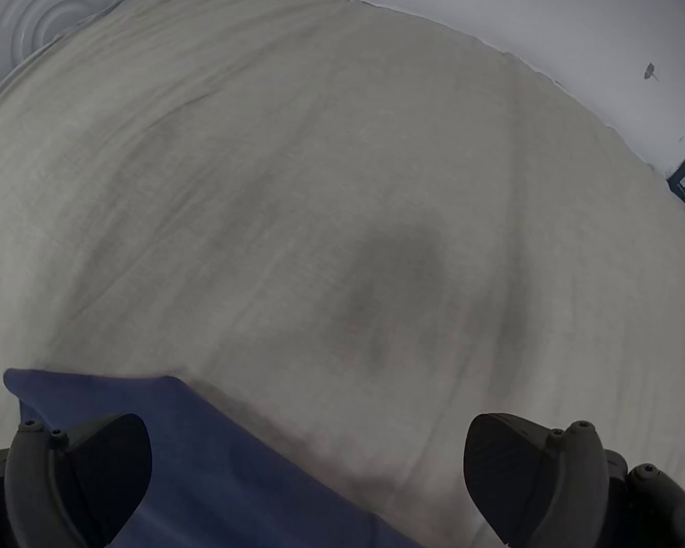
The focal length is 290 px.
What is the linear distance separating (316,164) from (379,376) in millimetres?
129

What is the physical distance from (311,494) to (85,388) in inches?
4.79

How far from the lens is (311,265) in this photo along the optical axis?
145 mm

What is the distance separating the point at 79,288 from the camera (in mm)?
120

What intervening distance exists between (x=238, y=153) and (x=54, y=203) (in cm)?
15.0

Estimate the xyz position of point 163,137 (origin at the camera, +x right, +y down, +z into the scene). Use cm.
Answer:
(-13.0, -10.3, 17.3)

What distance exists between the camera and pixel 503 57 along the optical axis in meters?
0.37

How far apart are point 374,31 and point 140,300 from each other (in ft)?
1.40

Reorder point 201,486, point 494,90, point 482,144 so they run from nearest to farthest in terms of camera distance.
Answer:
point 201,486
point 482,144
point 494,90

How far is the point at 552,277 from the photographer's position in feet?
0.54

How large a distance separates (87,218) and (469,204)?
252 millimetres

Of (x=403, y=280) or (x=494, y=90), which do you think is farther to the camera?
(x=494, y=90)

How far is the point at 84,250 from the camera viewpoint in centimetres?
12.9

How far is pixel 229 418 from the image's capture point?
109mm

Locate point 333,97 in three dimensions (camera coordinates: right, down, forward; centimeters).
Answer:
(-0.4, -14.5, 21.2)

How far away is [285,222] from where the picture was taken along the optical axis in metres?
0.15

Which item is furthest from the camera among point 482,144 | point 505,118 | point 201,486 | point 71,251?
point 505,118

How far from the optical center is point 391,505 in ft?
0.34

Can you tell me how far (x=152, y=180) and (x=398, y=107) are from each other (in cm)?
19.8

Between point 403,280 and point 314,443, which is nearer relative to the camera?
point 314,443

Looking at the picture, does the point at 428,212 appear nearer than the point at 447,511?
No

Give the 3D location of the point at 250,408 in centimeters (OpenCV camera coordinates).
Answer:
(-3.9, 5.9, 11.4)

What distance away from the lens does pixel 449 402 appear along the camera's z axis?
0.412ft
